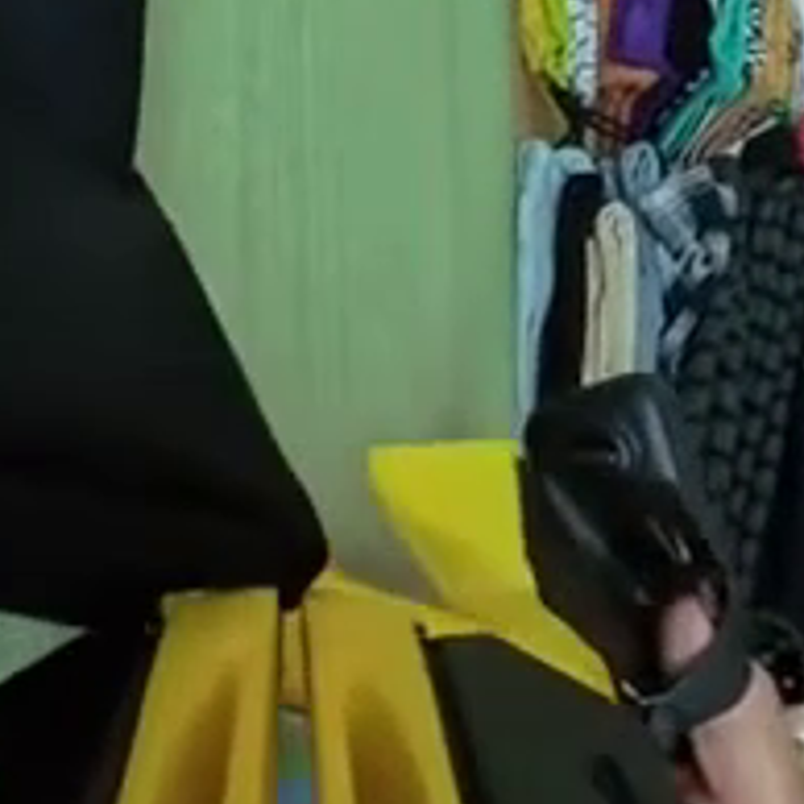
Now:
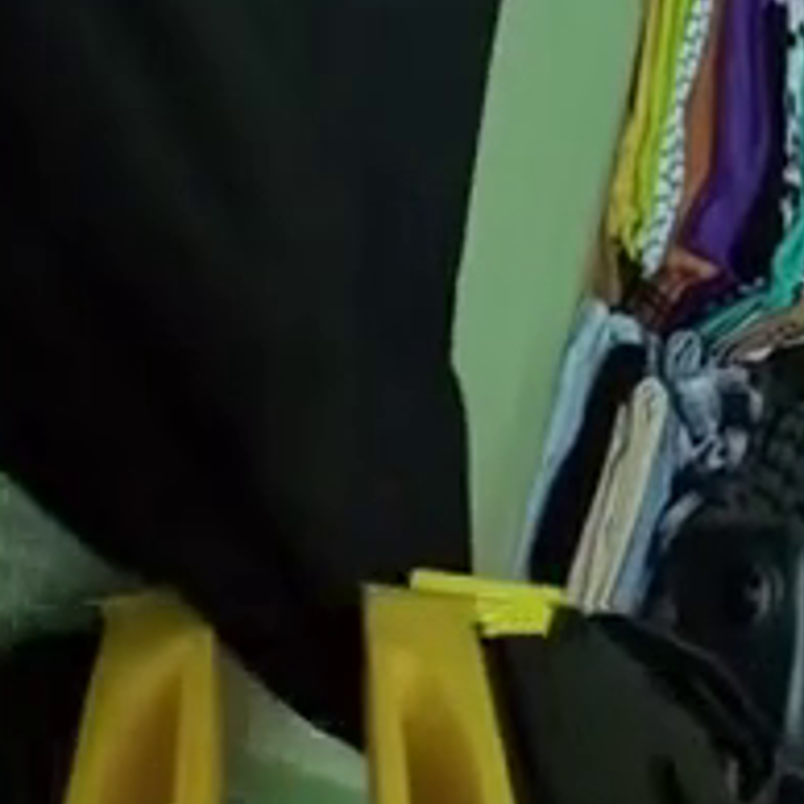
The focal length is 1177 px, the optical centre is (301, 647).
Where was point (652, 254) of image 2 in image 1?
[585, 78]
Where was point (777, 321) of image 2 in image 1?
[735, 110]
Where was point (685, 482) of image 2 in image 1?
[676, 301]
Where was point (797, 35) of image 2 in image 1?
out of view
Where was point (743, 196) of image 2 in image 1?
out of view
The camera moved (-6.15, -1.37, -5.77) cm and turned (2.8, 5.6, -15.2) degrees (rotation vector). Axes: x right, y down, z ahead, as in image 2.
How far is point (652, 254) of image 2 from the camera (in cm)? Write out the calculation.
Same point in image 1: (585, 78)
Lens distortion: too large to triangulate
Estimated depth ≈ 106.2 cm
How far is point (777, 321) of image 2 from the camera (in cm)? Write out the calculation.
Same point in image 1: (735, 110)
Lens distortion: too large to triangulate
Estimated depth ≈ 109.2 cm
